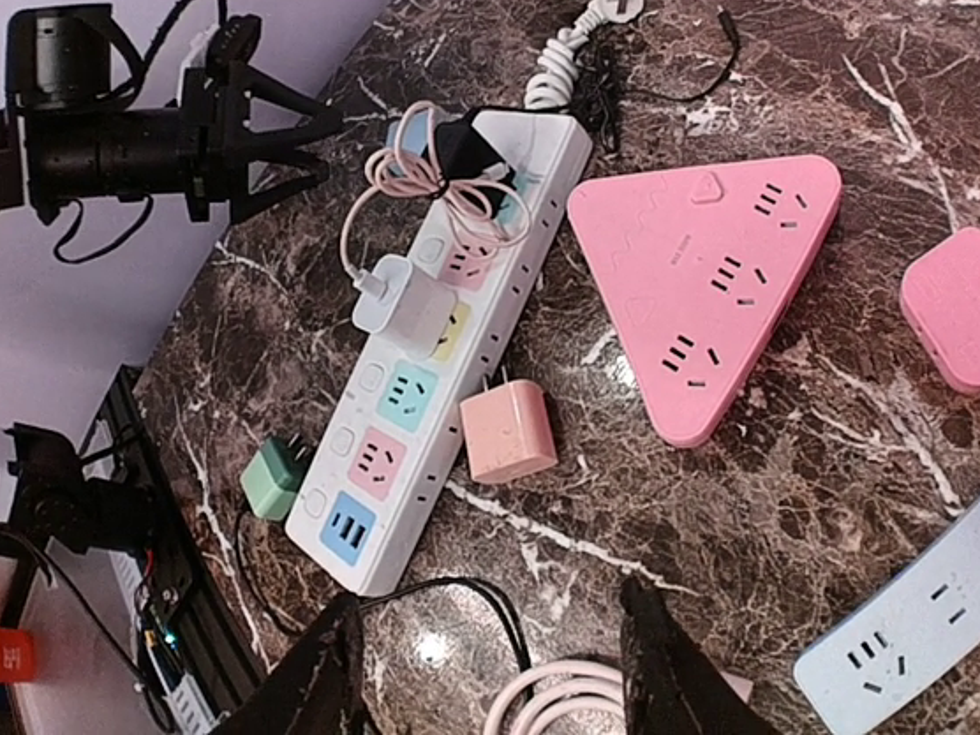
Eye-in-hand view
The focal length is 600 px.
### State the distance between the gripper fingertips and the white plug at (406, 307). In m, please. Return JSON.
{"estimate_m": 0.221}

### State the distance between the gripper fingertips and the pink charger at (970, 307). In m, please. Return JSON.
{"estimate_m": 0.239}

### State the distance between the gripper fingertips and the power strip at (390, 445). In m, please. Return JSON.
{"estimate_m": 0.237}

